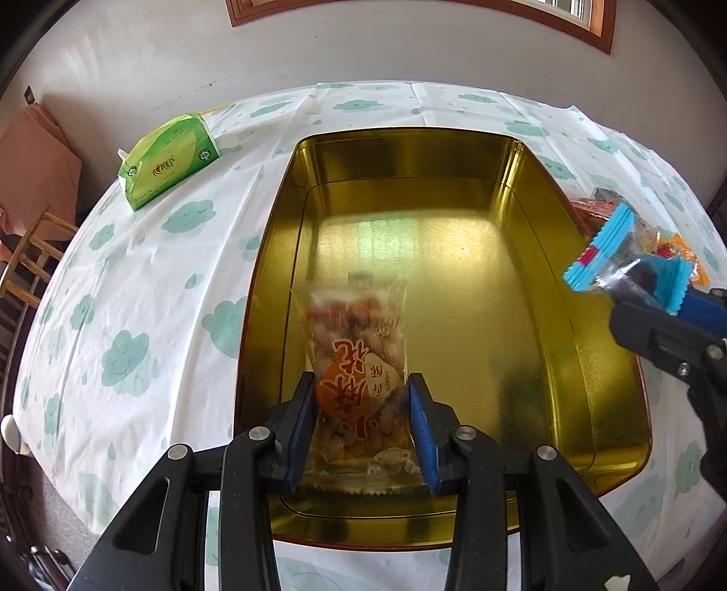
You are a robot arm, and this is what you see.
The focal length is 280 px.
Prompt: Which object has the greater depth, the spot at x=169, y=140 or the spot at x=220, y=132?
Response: spot at x=220, y=132

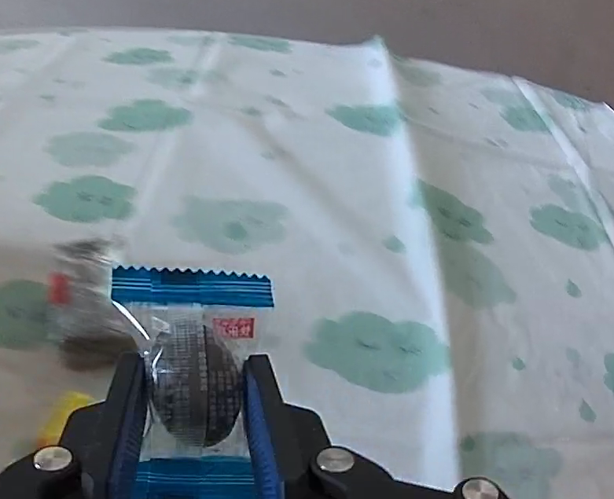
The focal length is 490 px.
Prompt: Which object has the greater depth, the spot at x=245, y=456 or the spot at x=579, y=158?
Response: spot at x=579, y=158

